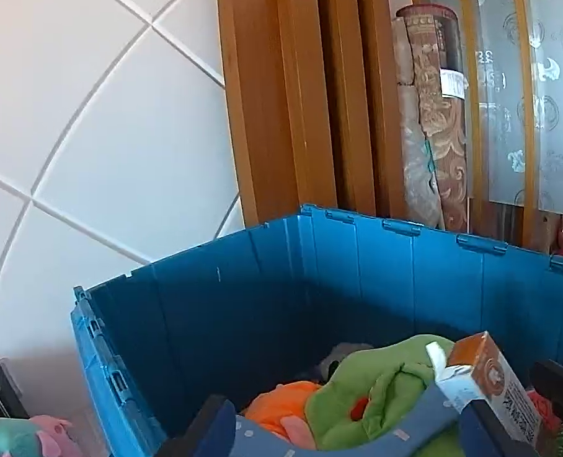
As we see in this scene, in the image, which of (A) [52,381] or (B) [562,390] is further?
(A) [52,381]

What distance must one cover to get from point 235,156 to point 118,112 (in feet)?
0.877

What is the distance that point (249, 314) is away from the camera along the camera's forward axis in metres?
0.595

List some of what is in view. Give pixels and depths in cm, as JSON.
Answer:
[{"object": "blue plastic crate", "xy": [284, 281], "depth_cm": 63.1}, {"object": "green plush", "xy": [383, 392], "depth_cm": 32.4}, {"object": "wooden partition", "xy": [296, 58], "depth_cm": 76.2}, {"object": "orange-and-white carton", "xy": [495, 386], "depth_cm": 21.0}]

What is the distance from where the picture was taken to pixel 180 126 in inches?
30.66

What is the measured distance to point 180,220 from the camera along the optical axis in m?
0.806

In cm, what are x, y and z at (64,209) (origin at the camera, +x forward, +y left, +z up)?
(64.2, 41.2, 5.4)

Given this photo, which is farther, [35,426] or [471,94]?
[471,94]

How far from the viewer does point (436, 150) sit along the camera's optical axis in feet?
3.656

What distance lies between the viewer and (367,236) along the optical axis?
1.720ft

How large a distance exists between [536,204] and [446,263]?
1.022m

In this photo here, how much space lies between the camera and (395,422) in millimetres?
289

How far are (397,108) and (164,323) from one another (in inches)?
32.32

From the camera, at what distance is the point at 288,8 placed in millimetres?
734

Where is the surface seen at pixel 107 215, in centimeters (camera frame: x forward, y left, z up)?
(70.1, 34.4, 3.8)

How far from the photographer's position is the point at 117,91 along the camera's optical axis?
680 mm

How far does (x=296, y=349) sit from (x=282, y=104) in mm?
508

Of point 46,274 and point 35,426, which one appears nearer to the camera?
point 35,426
